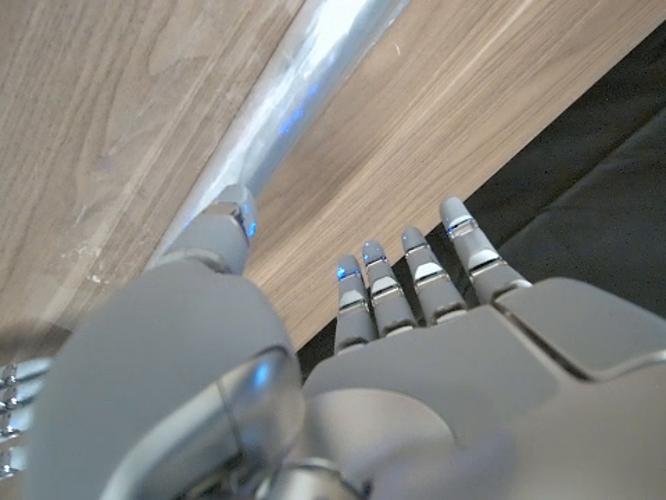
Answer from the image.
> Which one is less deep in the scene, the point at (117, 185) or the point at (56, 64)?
the point at (56, 64)
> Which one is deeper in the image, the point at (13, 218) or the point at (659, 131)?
the point at (659, 131)
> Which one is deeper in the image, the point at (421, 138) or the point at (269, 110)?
the point at (421, 138)
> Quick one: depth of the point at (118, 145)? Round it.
24 cm
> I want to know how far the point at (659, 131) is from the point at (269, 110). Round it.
43 cm
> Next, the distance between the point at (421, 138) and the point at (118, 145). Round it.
28 cm
